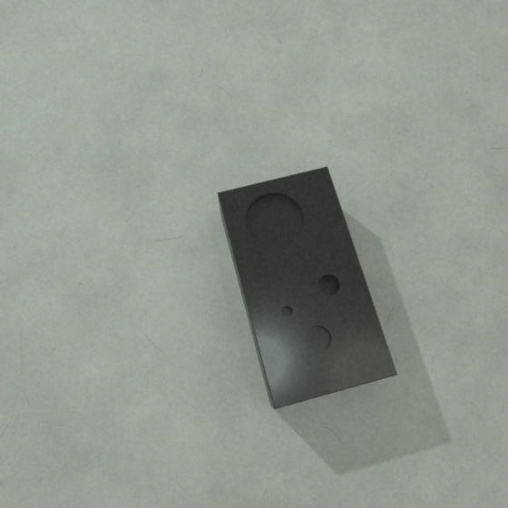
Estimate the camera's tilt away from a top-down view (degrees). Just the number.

16

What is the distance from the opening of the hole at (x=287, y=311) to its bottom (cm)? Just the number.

0.8

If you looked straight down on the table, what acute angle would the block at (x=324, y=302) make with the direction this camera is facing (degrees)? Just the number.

18

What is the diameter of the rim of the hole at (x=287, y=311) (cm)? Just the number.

0.6

